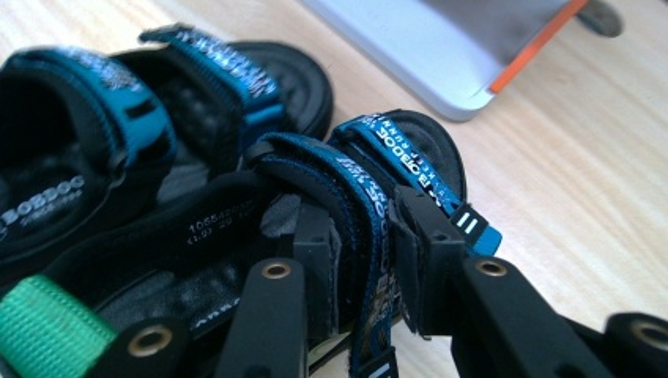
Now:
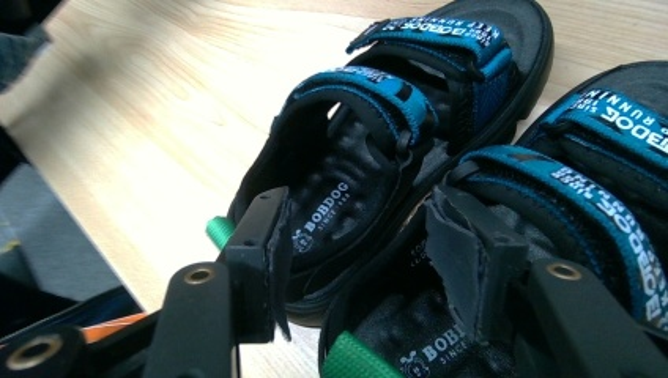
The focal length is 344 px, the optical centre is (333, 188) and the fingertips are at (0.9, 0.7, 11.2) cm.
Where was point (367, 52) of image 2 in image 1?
[155, 51]
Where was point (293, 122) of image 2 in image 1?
[6, 89]
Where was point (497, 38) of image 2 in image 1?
[270, 93]
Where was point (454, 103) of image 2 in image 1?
[219, 134]
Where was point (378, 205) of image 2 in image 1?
[74, 217]
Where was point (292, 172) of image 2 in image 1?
[10, 147]
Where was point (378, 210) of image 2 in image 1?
[73, 222]
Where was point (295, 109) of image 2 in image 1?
[8, 76]
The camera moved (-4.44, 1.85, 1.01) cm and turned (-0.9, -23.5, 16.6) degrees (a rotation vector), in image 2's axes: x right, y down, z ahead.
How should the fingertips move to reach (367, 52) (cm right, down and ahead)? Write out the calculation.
Match in image 1: (155, 51)
Lens distortion: small
Without the rotation = (155, 51) rotated by (0.9, 23.5, -16.6) degrees = (280, 93)
Shift in x = 280 - 367 = -87 px
Pixels from centre = 280 - 333 = -53 px
Depth = (focal length · move right - pixels from centre · move ahead) / shift = (344 · (-4.44) - (-53) · 1.01) / (-87) = (-1527.36 - (-53.53)) / (-87) = -1473.83 / (-87) = 16.9 cm
Right of the camera = (x - centre x) · depth / focal length = (367 - 333) · 16.9 / 344 = 1.7 cm
Down from the camera = (y - centre y) · depth / focal length = (52 - 188) · 16.9 / 344 = -6.7 cm
Offset = (right, down, depth) - fingertips = (1.7, -6.7, 16.9) - (0.9, 0.7, 11.2) = (0.8, -7.4, 5.7) cm
Would closing now pinch that exact spot? no
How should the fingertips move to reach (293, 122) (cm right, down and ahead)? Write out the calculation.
Match in image 1: (6, 89)
Lens distortion: small
Without the rotation = (6, 89) rotated by (0.9, 23.5, -16.6) degrees = (195, 165)
Shift in x = 195 - 293 = -98 px
Pixels from centre = 195 - 333 = -138 px
Depth = (focal length · move right - pixels from centre · move ahead) / shift = (344 · (-4.44) - (-138) · 1.01) / (-98) = (-1527.36 - (-139.38)) / (-98) = -1387.98 / (-98) = 14.2 cm
Right of the camera = (x - centre x) · depth / focal length = (293 - 333) · 14.2 / 344 = -1.7 cm
Down from the camera = (y - centre y) · depth / focal length = (122 - 188) · 14.2 / 344 = -2.7 cm
Offset = (right, down, depth) - fingertips = (-1.7, -2.7, 14.2) - (0.9, 0.7, 11.2) = (-2.6, -3.4, 3.0) cm
Would closing now pinch that exact spot? no
